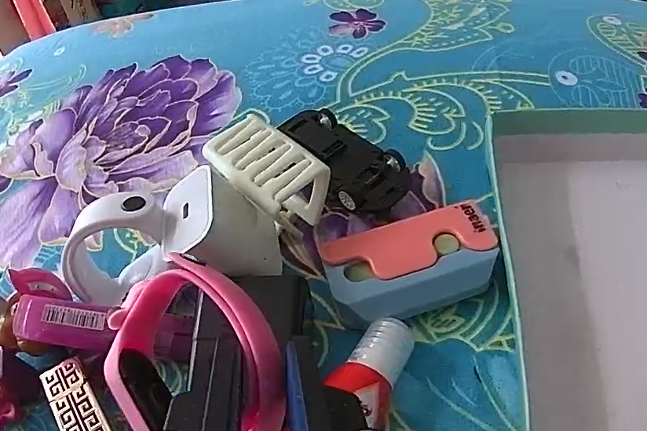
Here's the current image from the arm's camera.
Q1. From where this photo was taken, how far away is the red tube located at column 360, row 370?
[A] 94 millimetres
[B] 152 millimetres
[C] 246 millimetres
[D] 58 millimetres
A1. [B] 152 millimetres

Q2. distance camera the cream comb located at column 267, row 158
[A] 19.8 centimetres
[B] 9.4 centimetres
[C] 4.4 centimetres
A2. [A] 19.8 centimetres

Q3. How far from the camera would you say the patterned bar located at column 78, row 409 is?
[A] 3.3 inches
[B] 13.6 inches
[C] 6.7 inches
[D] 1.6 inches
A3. [C] 6.7 inches

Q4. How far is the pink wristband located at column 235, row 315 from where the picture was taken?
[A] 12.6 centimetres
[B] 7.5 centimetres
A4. [A] 12.6 centimetres

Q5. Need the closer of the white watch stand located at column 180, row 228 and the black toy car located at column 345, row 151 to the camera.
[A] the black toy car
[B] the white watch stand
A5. [B] the white watch stand

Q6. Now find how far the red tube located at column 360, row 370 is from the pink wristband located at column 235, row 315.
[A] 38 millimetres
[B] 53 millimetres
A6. [B] 53 millimetres

